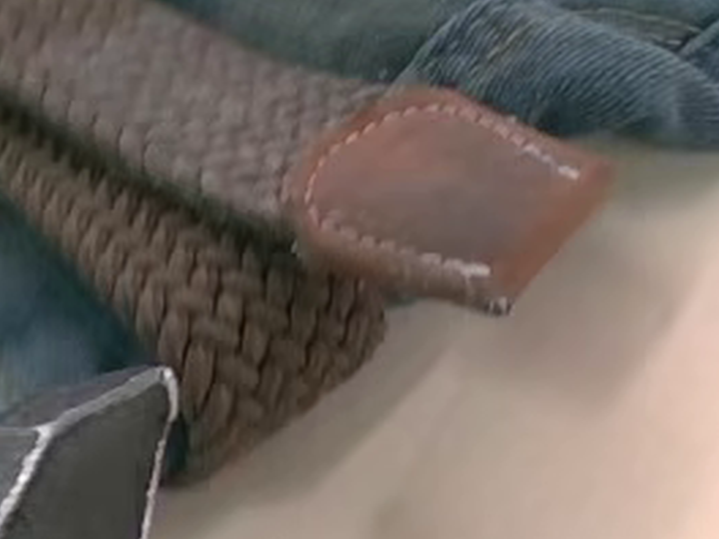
[INFO] distance camera to the surface at 121,504: 0.09 m
[INFO] the surface at 657,513 camera depth: 0.14 m
[INFO] the surface at 684,295 distance from viewpoint: 0.15 m
[INFO] range the surface at 589,83 to the surface at 202,123: 0.06 m
[INFO] direct distance the surface at 657,513–the surface at 684,295: 0.03 m
[INFO] distance camera to the surface at 589,83: 0.16 m
